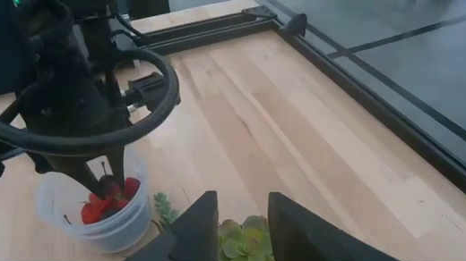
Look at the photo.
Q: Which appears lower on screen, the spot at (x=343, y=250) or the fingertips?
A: The spot at (x=343, y=250).
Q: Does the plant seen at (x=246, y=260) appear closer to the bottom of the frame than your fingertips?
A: Yes.
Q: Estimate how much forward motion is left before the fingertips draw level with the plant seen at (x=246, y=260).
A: 93 millimetres.
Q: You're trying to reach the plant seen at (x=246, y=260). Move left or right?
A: Right.
